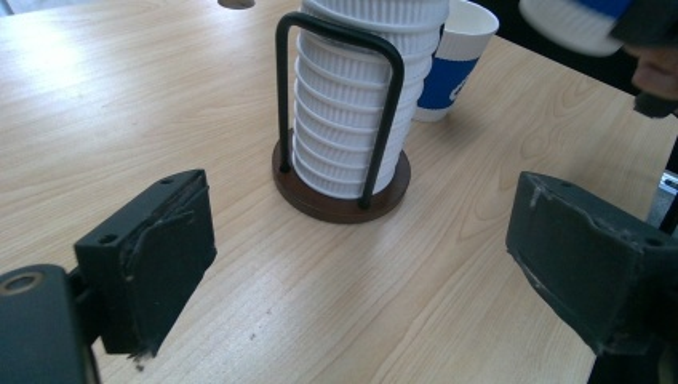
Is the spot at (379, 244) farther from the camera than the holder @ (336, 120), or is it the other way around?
The spot at (379, 244)
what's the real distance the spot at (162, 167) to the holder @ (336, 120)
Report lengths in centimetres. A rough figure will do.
14 cm
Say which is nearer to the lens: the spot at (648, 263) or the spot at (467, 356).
The spot at (648, 263)
